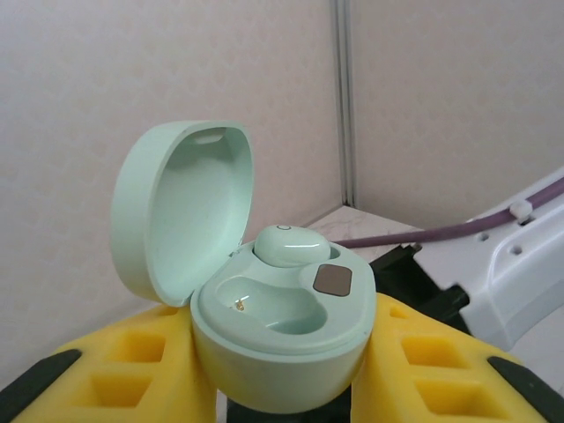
Prompt: Starting at the mint green seated earbud @ [280, 246] in the picture, which direction, right or left, leads horizontally to the lid?
[A] right [B] left
Response: [B]

Prompt: Tracing a straight line with your finger from the mint green seated earbud @ [280, 246] toward the lid, do you move right or left?
[A] right [B] left
Response: [B]

